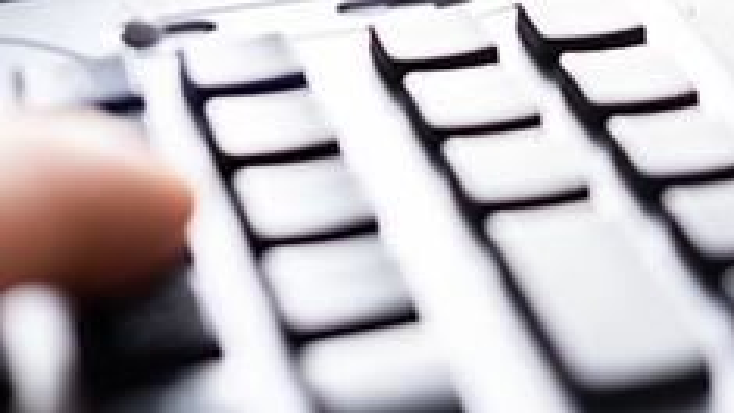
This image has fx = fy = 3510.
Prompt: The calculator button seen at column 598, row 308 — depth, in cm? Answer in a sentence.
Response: The estimated depth of the calculator button seen at column 598, row 308 from the camera is 34.2 centimeters.

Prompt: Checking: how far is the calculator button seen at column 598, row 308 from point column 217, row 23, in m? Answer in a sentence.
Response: The distance of the calculator button seen at column 598, row 308 from point column 217, row 23 is about 0.089 meters.

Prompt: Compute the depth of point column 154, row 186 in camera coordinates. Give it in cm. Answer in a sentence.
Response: The distance from the camera to point column 154, row 186 is 34.7 centimeters.

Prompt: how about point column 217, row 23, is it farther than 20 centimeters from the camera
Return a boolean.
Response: true

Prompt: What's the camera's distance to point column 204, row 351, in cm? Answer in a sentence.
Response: The distance from the camera to point column 204, row 351 is 33.8 centimeters.

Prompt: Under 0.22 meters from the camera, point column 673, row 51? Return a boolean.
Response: false

